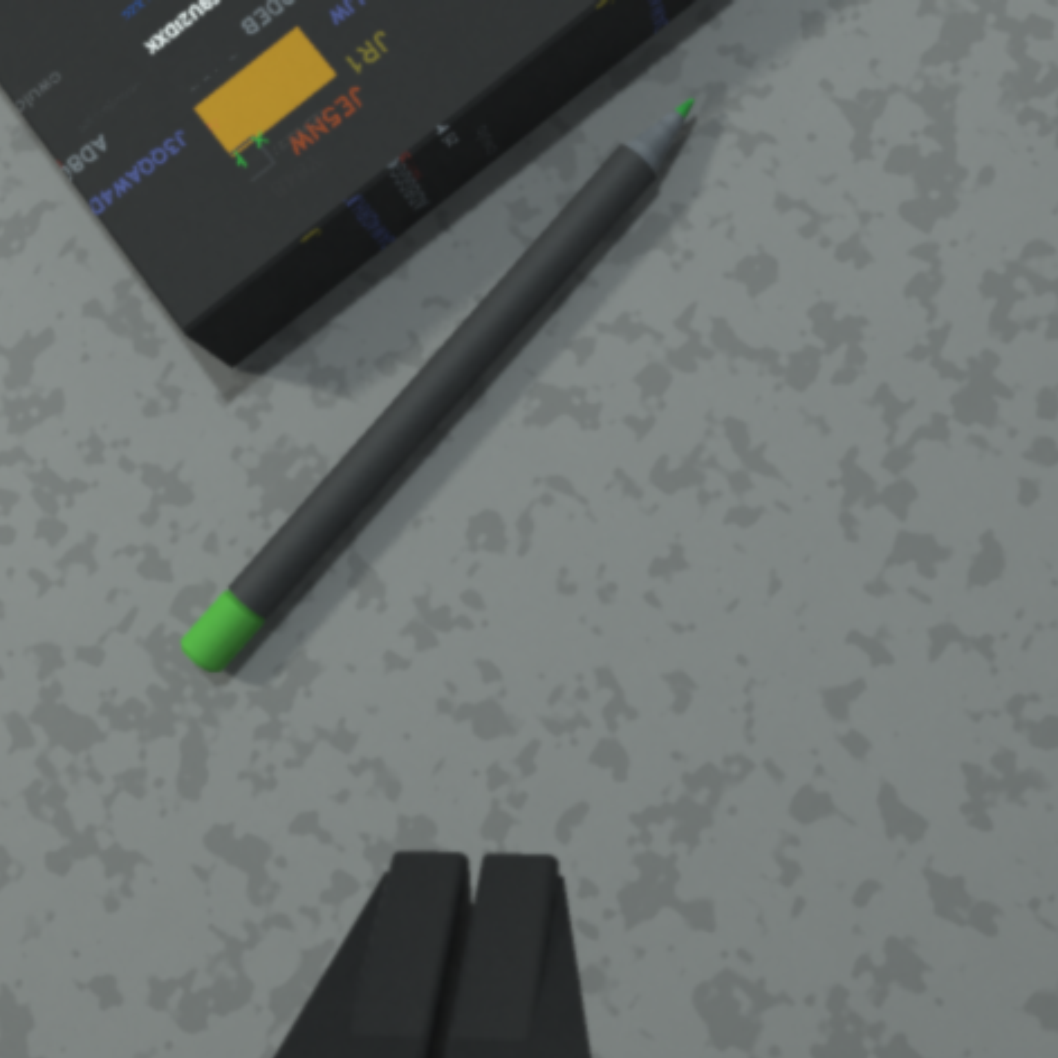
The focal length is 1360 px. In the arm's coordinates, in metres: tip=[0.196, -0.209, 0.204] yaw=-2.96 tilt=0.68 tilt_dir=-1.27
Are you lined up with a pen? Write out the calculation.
Pen: at (429, 397)
Where the gripper would land if lowered straight down: (647, 825)
Error right in the picture: about -0.039 m
Error up in the picture: about 0.073 m
Picture right, in the arm's axes = (cos(yaw), sin(yaw)) = (cos(-2.96), sin(-2.96)) = (-0.984, -0.181)
Picture up, in the arm's axes = (-sin(yaw), cos(yaw)) = (0.181, -0.984)
Move = error right * picture right + error up * picture up = -0.039 * (-0.984, -0.181) + 0.073 * (0.181, -0.984) = (0.052, -0.065) m
Target = tip + move = (0.196, -0.209) + (0.052, -0.065) = (0.248, -0.274) m
Distance to move = sqrt(0.052^2 + (-0.065)^2) = 0.083 m
Lined up (within 0.02 m)? 0.083 >= 0.02, so no
